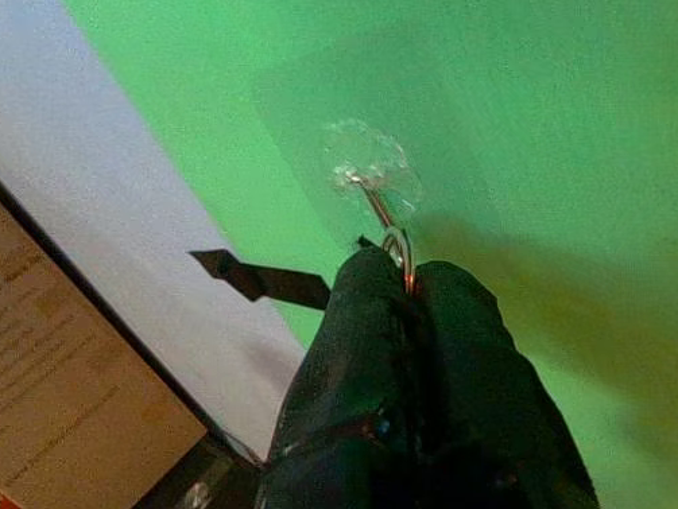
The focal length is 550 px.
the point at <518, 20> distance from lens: 7 cm.
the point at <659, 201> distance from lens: 8 cm.
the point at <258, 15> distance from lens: 10 cm.
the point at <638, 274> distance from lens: 9 cm.
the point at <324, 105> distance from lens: 11 cm.
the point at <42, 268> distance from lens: 54 cm.
